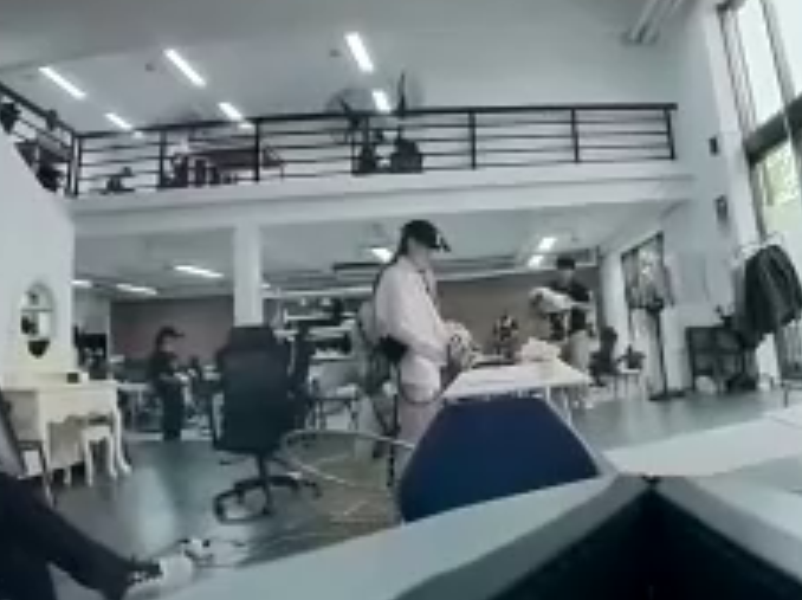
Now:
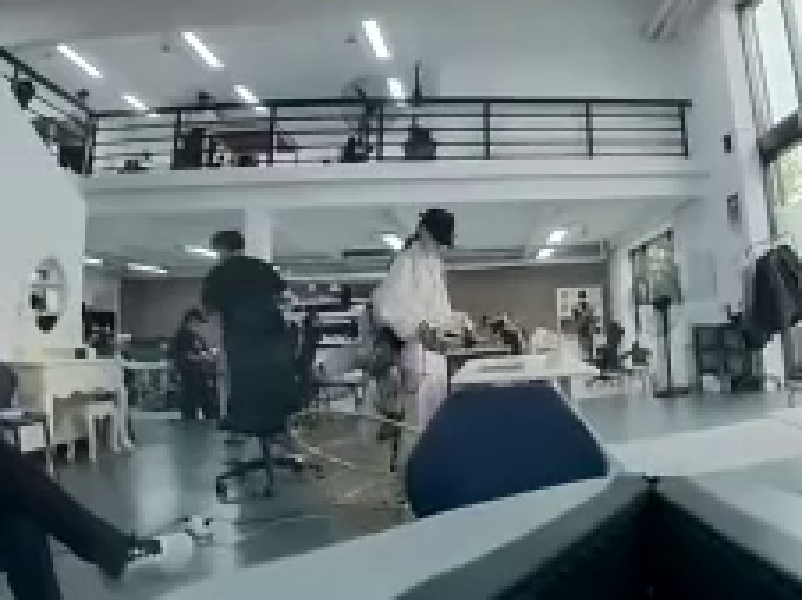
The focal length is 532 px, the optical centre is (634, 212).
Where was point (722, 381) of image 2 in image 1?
[716, 383]
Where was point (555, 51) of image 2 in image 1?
[538, 59]
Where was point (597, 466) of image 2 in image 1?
[593, 471]
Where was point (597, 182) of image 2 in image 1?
[585, 188]
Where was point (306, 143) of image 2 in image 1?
[292, 158]
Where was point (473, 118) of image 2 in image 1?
[459, 128]
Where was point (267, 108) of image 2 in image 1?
[252, 124]
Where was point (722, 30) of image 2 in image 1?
[704, 32]
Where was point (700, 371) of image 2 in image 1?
[695, 373]
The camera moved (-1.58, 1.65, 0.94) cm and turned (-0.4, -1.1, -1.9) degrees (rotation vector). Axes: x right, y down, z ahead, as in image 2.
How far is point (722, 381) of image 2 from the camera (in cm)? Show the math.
In image 1: (716, 383)
Lens distortion: small
Without the rotation = (716, 383) rotated by (0.4, 1.1, 1.9) degrees = (721, 382)
Parallax in x = 721 - 722 = -1 px, too small to triangulate
Depth by eye ≈ 584.3 cm
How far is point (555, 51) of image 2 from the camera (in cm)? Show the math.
In image 1: (538, 59)
Lens distortion: small
Without the rotation = (538, 59) rotated by (0.4, 1.1, 1.9) degrees = (553, 53)
Parallax in x = 553 - 555 = -2 px, too small to triangulate
Depth by eye ≈ 674.0 cm
